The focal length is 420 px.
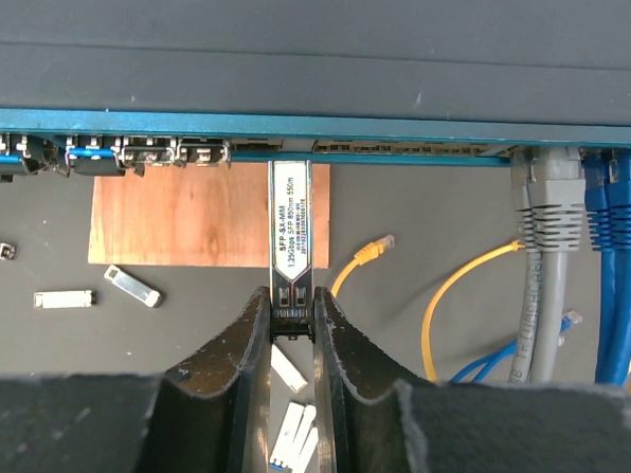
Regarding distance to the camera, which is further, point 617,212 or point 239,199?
point 239,199

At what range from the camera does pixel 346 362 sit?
0.083 meters

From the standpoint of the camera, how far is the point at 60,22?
0.326ft

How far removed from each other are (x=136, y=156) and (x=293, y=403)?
322 mm

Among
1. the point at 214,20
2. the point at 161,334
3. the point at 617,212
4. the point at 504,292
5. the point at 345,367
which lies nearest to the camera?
the point at 345,367

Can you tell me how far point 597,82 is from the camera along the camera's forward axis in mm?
116

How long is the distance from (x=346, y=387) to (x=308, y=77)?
7.7 cm

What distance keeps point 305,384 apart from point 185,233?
0.179m

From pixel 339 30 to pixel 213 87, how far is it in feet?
0.118

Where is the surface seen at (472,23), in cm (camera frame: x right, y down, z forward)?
(4.2, -5.7, 11.2)

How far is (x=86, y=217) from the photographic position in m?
0.387

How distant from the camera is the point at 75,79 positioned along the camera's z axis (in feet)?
0.326

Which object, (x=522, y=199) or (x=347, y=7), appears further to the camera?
(x=522, y=199)

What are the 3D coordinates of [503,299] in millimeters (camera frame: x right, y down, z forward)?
(185, 63, 411)

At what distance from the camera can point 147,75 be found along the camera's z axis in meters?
0.101

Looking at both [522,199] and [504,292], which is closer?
[522,199]

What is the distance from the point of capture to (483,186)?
42.2 centimetres

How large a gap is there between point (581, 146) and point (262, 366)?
11.2 centimetres

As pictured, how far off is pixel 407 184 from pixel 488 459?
398 millimetres

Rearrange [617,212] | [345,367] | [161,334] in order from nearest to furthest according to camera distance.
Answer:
[345,367]
[617,212]
[161,334]

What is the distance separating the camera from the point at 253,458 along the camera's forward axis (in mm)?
70

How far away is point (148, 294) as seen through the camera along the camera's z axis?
0.377 metres

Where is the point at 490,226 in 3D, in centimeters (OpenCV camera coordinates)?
(17.5, -0.9, 41.8)
